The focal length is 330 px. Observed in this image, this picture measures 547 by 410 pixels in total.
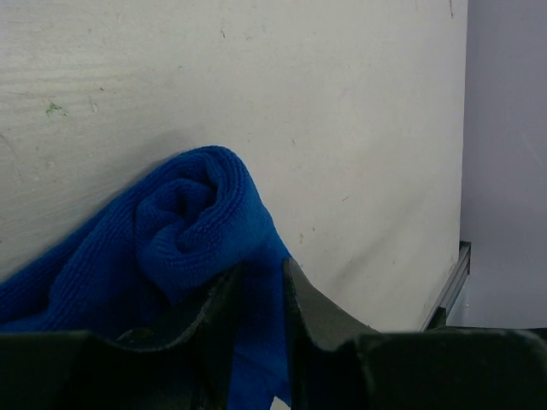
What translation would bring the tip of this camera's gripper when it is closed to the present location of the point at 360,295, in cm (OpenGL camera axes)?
(8.4, -5.9, -16.5)

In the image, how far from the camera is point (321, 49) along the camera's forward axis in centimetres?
22.3

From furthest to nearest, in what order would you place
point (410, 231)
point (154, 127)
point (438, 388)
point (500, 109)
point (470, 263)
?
1. point (470, 263)
2. point (500, 109)
3. point (410, 231)
4. point (154, 127)
5. point (438, 388)

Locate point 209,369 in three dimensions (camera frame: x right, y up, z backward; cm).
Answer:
(-1.7, -4.0, -8.2)

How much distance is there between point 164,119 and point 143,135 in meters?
0.012

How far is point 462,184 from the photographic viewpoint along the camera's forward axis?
63.4cm

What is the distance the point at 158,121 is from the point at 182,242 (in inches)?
2.32

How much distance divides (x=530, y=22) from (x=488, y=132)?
167 mm

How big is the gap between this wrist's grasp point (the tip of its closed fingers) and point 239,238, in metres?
0.034

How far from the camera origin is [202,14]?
0.495 feet

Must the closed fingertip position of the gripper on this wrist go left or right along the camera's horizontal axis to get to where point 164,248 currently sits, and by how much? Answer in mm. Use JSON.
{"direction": "left", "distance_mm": 30}

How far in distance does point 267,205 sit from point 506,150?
55.2 cm

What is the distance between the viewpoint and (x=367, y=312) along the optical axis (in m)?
0.332

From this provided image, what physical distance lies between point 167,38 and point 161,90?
0.022m

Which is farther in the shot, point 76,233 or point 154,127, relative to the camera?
point 154,127

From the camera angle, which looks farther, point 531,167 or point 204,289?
point 531,167

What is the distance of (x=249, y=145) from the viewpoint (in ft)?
0.598

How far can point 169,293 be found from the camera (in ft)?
0.379

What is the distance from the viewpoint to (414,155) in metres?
0.382

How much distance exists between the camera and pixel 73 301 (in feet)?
0.346

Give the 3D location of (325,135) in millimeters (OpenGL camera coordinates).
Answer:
(33, 51, -237)

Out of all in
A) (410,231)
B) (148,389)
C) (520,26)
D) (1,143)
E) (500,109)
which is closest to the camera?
(148,389)

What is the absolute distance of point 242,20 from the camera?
0.169 metres

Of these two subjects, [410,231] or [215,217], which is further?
[410,231]

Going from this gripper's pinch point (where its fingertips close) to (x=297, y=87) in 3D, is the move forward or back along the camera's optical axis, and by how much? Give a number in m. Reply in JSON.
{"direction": "forward", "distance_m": 0.060}

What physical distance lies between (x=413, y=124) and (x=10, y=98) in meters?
0.357

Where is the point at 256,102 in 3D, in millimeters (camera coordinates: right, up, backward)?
(-12, 58, -183)
